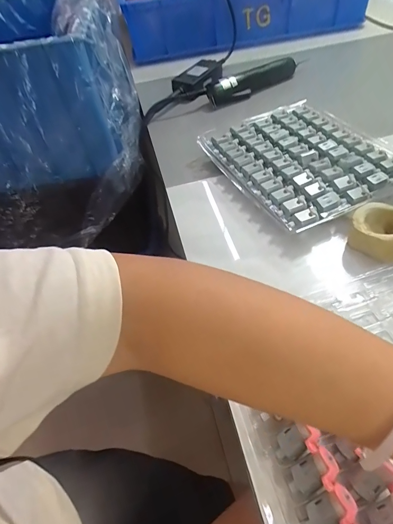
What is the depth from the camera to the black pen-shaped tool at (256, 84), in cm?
65.0
